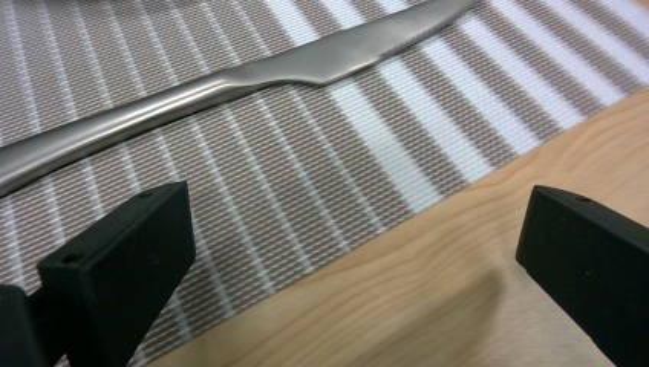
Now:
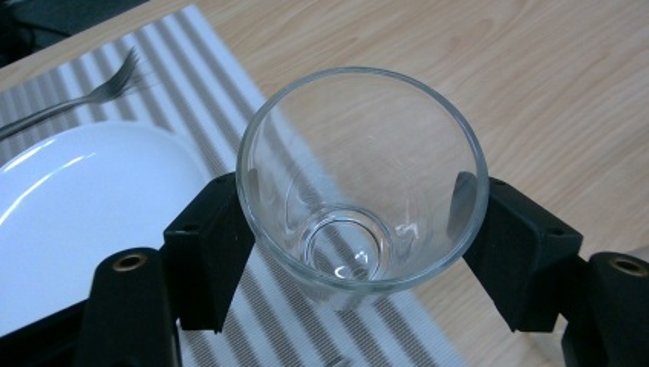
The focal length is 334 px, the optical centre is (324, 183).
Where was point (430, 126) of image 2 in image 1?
out of view
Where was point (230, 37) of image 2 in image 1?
out of view
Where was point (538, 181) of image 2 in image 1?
out of view
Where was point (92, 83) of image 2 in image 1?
out of view
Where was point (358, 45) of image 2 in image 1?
out of view
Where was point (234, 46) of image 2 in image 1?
out of view
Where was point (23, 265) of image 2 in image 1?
out of view
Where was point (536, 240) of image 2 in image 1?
on the gripper
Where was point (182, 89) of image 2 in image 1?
out of view
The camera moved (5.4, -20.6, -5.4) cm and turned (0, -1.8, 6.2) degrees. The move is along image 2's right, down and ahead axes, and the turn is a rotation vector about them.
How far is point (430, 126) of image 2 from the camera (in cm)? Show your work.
Match in image 1: out of view, so can't triangulate
Depth ≈ 9.4 cm
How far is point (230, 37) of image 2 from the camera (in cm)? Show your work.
Match in image 1: out of view, so can't triangulate
Depth ≈ 33.2 cm
